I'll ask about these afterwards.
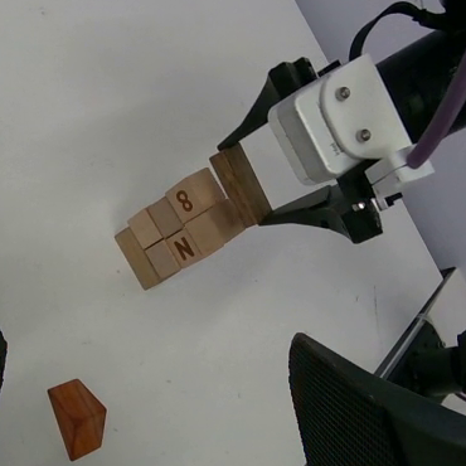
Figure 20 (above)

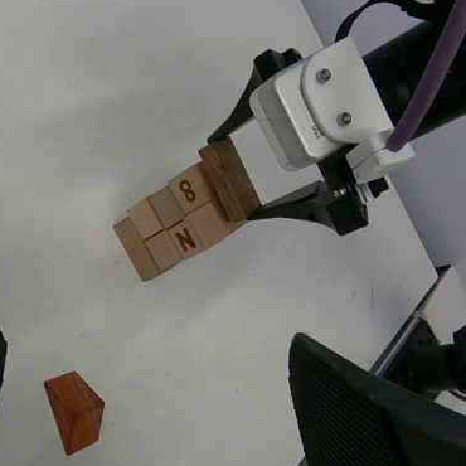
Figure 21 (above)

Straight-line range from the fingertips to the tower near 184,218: 26.1 cm.
